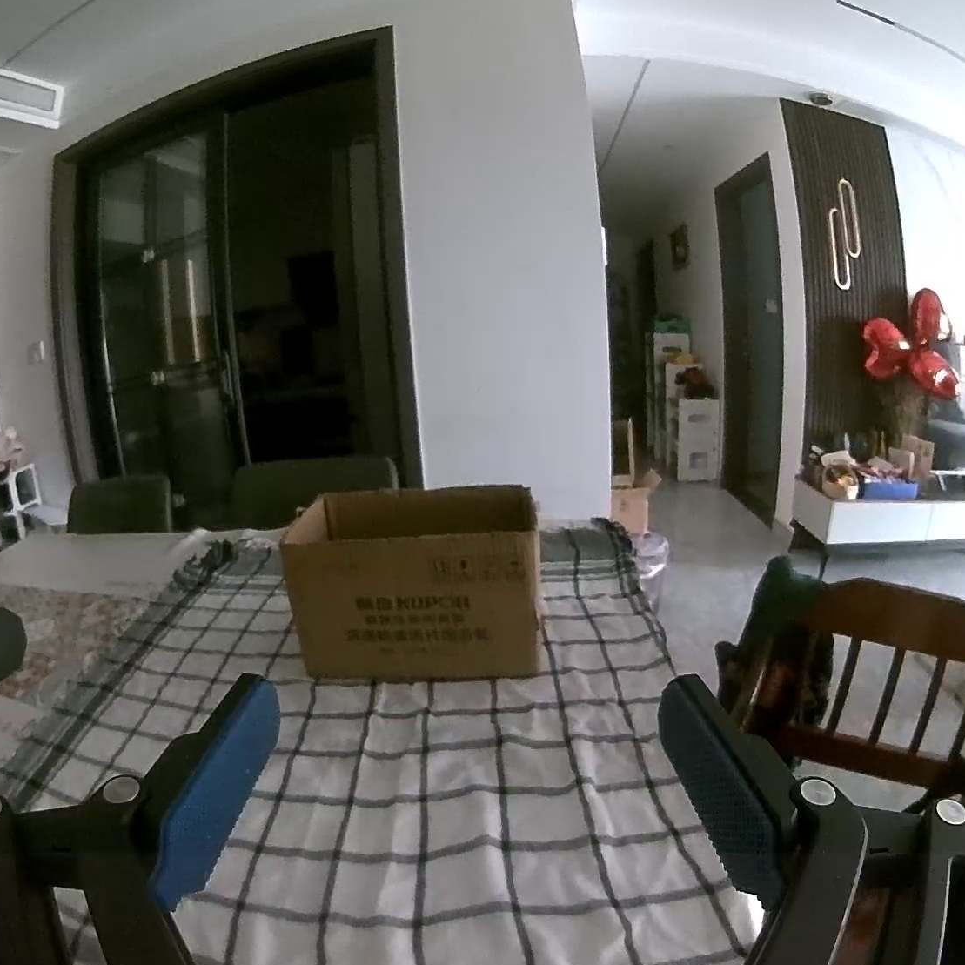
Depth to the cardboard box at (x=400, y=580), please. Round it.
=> 18 in
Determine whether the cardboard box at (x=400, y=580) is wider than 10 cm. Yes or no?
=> yes
